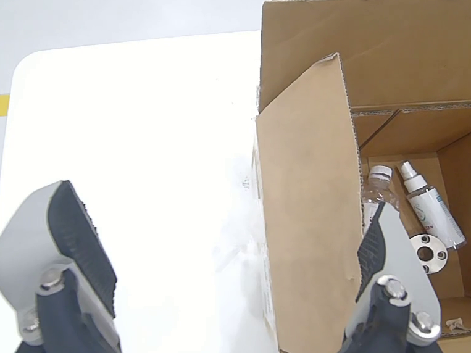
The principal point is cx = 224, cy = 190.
Question: Assuming the axes x right, y down, z forward, what is the location of the small bottle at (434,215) in centimetres relative to the camera?
Answer: 29.1, 3.4, 40.9

